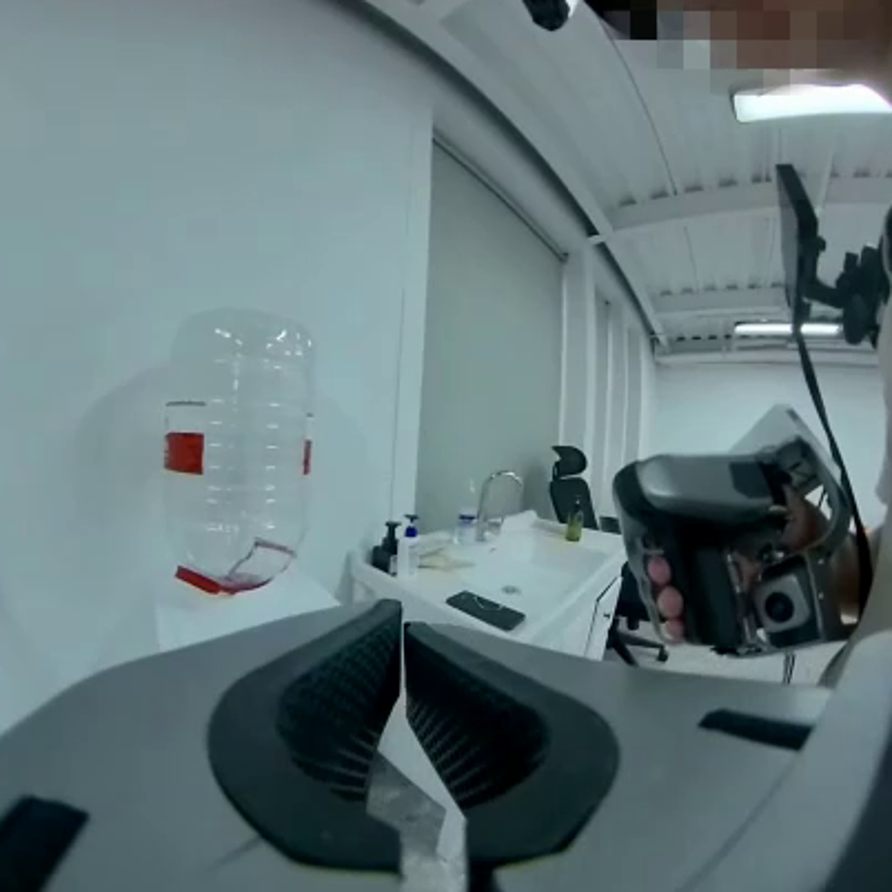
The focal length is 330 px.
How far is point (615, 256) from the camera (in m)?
2.200
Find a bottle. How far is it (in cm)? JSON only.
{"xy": [245, 369], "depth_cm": 46.5}
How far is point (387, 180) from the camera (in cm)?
85.6
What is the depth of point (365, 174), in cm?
80.0
